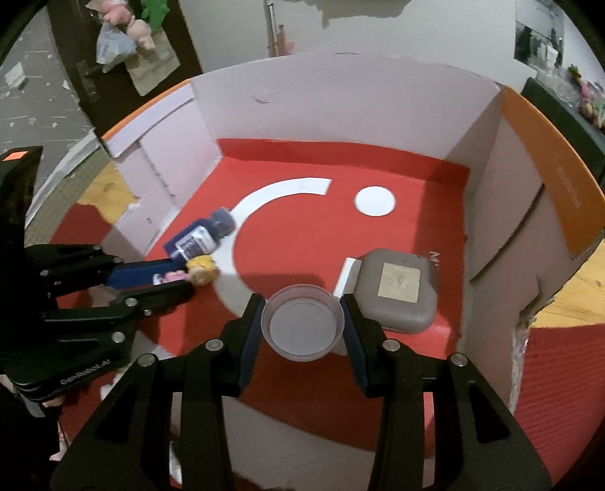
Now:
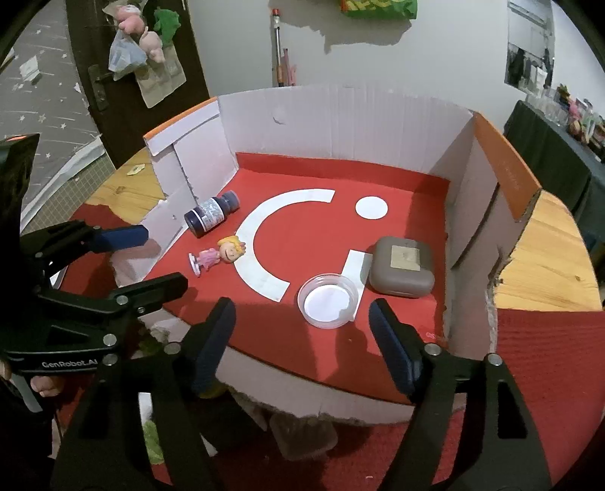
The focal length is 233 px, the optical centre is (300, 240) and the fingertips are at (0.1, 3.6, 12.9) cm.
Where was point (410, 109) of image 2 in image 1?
[419, 81]
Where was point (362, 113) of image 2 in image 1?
[359, 85]
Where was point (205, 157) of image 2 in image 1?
[180, 149]
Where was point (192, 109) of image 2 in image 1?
[160, 97]
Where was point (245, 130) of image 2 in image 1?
[226, 113]
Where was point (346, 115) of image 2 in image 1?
[342, 89]
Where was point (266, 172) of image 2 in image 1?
[251, 160]
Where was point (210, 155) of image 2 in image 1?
[186, 146]
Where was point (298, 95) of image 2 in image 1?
[284, 68]
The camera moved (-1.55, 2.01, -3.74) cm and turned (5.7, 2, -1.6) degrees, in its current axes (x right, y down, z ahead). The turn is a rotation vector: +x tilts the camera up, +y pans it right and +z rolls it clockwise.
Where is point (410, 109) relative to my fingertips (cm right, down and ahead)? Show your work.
In image 1: (419, 81)
Lens distortion: too large to triangulate
Depth by eye ≈ 16.6 cm
Right of the camera ≈ 9.8 cm
Down from the camera ≈ -11.6 cm
Offset = (right, down, depth) - fingertips = (9.8, -11.6, 16.6) - (0.1, 3.6, 12.9) = (9.7, -15.2, 3.7) cm
If I closed now, would that point be between the fingertips? no
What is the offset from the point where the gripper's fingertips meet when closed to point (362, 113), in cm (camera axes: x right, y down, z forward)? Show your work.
In image 1: (359, 85)
Lens distortion: too large to triangulate
Depth by eye ≈ 19.0 cm
Right of the camera ≈ 5.8 cm
Down from the camera ≈ -12.0 cm
Offset = (right, down, depth) - fingertips = (5.8, -12.0, 19.0) - (0.1, 3.6, 12.9) = (5.7, -15.6, 6.1) cm
If I closed now, would that point be between the fingertips? no
